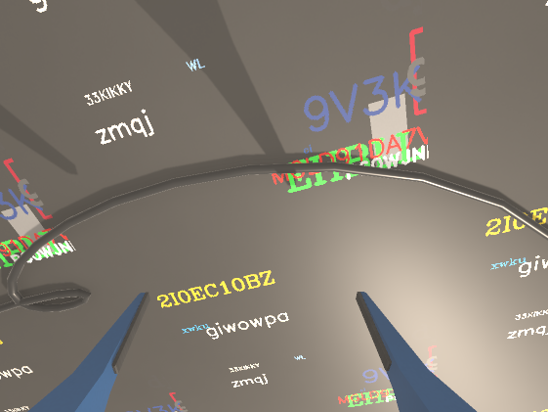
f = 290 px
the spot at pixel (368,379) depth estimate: 0.195 metres
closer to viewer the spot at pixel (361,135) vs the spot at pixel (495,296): the spot at pixel (361,135)
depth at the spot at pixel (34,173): 0.123 metres
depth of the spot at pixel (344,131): 0.120 metres
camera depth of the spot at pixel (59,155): 0.120 metres
